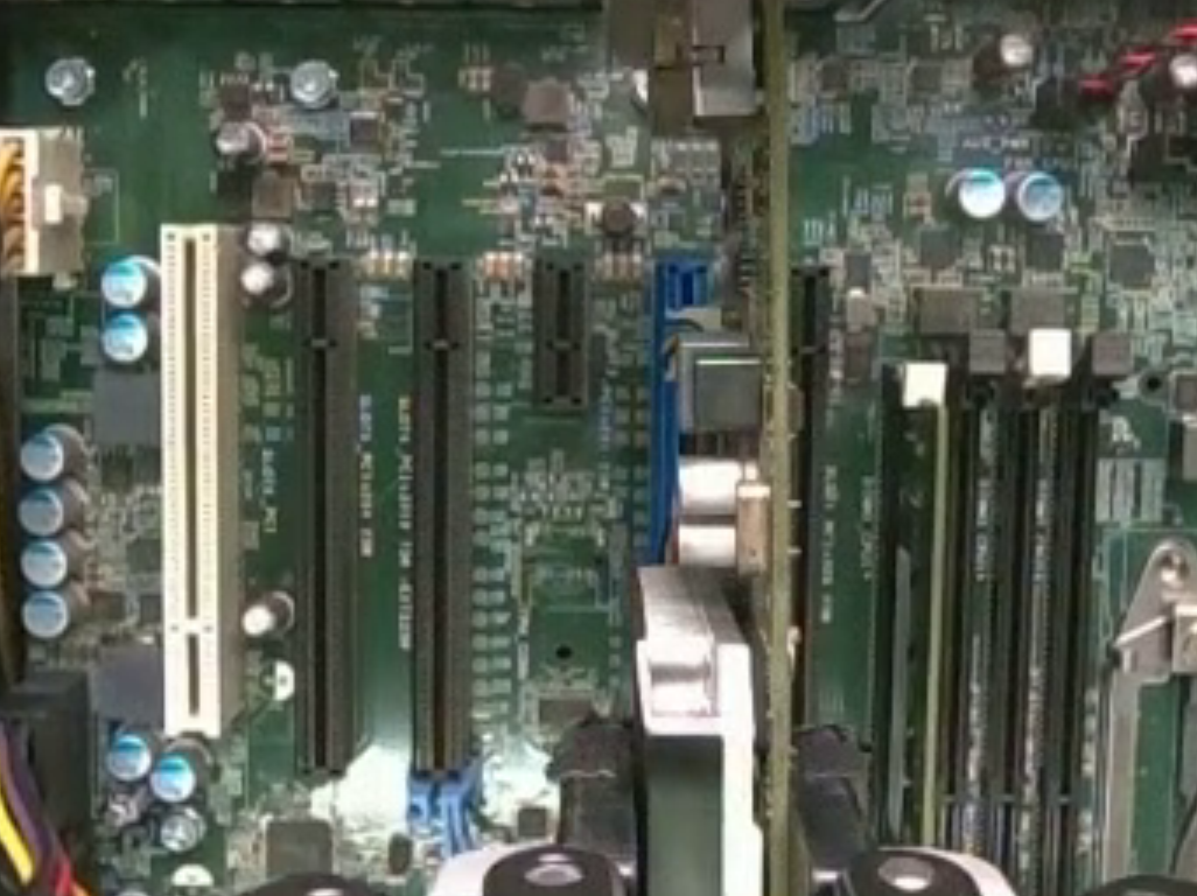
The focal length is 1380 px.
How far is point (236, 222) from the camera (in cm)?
23.8
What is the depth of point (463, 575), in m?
0.24
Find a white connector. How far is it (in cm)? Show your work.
Location: (197, 351)
Edge pixels: (198, 225), (203, 732)
Span in the image = sqrt((203 - 198)**2 + (732 - 225)**2) = 507 px
Physical span ~ 8.5 cm
Depth = focal length * physical span / span in the image = 1380 * 8.5 / 507 = 23.1 cm
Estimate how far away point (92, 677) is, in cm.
24.3
